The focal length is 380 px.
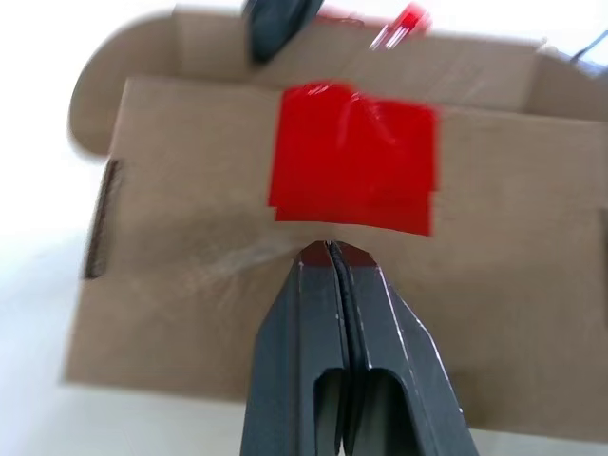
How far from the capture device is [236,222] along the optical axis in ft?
0.33

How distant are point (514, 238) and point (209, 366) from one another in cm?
8.6

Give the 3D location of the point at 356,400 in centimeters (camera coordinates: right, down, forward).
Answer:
(0.9, 2.8, 6.0)

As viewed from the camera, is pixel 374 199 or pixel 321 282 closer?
pixel 321 282

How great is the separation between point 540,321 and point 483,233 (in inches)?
1.03

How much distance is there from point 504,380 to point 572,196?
55 mm

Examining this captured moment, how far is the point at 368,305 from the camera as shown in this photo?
0.07 metres

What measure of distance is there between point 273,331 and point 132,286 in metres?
0.05

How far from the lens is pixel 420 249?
10.0 centimetres

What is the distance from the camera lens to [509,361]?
3.59 inches

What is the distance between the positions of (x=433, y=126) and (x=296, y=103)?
0.04m

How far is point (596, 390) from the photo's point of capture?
8.9cm

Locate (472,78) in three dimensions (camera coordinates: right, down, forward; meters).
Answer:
(0.060, -0.054, 0.132)

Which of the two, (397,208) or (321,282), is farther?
(397,208)

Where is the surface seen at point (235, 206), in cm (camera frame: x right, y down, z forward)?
(-1.9, -0.6, 10.3)

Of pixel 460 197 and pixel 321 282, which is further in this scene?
pixel 460 197

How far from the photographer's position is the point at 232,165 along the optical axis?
0.11 metres

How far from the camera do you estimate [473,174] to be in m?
0.11

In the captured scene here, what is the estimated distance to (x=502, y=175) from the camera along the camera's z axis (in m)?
0.11

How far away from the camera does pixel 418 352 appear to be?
0.200 ft

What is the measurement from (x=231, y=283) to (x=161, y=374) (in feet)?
0.09
